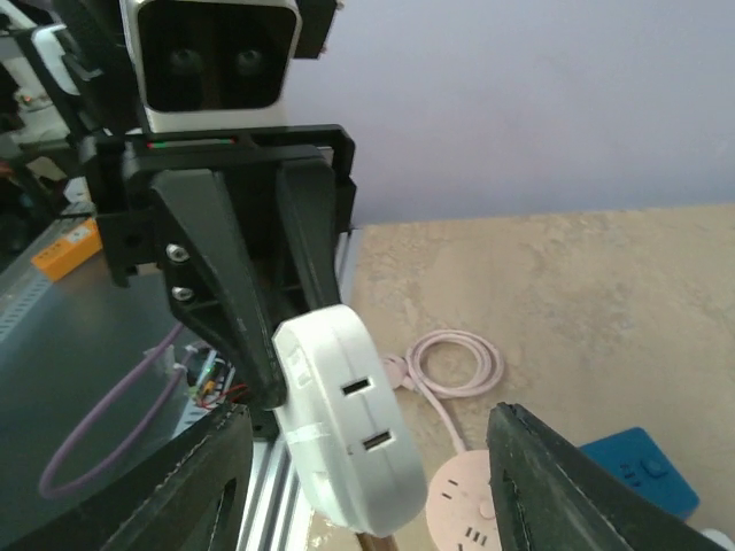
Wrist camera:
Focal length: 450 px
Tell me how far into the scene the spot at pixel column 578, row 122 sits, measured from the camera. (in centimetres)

roughly 61.4 centimetres

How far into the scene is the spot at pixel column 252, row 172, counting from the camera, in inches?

roughly 6.4 inches

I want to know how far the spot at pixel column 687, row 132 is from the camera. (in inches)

roughly 23.9 inches

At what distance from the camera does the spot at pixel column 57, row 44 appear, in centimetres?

roughly 37.4 centimetres

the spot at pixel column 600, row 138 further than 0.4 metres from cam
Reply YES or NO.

YES

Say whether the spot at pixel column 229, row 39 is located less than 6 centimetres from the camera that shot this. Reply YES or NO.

NO

